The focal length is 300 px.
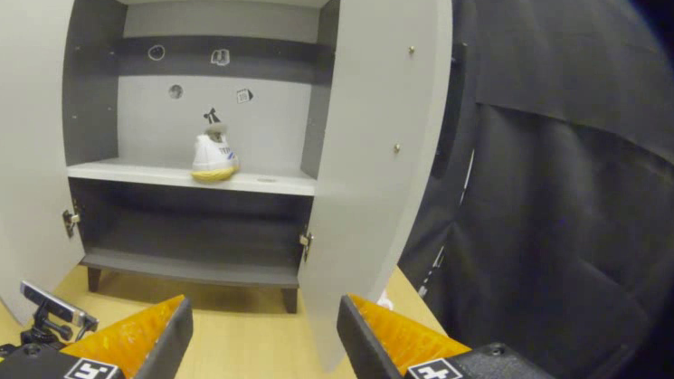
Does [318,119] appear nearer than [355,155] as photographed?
No

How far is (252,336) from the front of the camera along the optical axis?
1.617ft

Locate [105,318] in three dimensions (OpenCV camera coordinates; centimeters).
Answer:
(-44.8, 31.2, 39.1)

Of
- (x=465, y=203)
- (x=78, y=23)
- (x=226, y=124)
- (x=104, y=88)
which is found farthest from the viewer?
(x=465, y=203)

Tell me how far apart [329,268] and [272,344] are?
0.878 feet

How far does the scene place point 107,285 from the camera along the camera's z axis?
481 millimetres

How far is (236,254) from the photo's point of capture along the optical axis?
57.2cm

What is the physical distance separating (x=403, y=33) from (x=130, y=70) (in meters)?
0.663

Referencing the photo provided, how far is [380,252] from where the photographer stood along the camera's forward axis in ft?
0.869

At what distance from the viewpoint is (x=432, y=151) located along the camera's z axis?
21.9cm

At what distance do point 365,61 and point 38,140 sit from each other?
1.608 feet

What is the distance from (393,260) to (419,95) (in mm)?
161

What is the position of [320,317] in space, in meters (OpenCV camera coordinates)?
(-0.014, 0.212, 0.391)

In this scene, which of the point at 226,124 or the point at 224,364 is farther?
the point at 226,124

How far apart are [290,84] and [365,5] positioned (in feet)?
1.336

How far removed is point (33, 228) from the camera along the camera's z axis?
0.249m

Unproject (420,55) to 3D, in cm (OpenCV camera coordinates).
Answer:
(7.5, -12.0, 20.7)

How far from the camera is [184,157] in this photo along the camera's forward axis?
65.9 centimetres

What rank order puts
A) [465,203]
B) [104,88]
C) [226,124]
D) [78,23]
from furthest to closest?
[465,203], [226,124], [104,88], [78,23]

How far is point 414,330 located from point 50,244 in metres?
0.536

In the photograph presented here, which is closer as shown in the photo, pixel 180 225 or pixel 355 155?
pixel 355 155

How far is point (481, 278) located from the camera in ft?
3.410

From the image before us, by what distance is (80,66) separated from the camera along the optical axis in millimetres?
332
